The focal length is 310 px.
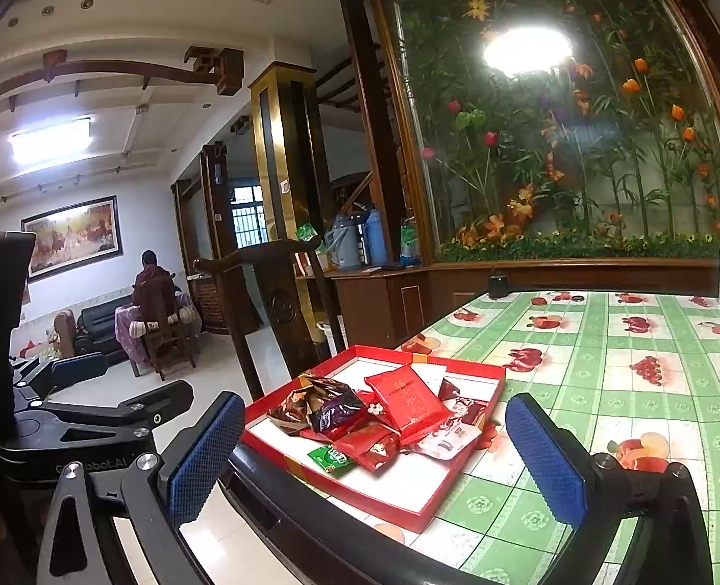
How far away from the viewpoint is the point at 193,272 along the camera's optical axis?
4.63 m

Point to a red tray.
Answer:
(396, 501)

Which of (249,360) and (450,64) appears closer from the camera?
(249,360)

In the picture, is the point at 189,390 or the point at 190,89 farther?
the point at 190,89

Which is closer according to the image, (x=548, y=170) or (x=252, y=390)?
(x=252, y=390)

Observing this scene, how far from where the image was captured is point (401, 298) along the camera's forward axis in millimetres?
1798

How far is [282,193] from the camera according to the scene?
2.34 meters

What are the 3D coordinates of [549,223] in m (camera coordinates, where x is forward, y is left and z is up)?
(1.314, -0.926, 0.345)

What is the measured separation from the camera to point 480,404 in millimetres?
337

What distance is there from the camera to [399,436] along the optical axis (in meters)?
0.29

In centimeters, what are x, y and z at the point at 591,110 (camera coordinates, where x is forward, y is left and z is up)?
(98.0, -106.5, 86.8)

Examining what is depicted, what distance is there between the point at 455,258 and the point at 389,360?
1.31 meters

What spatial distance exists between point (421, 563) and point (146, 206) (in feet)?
18.66

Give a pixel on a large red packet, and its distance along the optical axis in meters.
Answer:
(408,401), 0.320 meters

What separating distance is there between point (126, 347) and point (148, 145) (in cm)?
286.8

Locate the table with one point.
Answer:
(646, 348)

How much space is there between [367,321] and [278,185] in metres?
1.32

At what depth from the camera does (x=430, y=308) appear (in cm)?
181.1

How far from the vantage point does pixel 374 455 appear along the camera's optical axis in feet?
0.88

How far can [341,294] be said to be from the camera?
80.89 inches
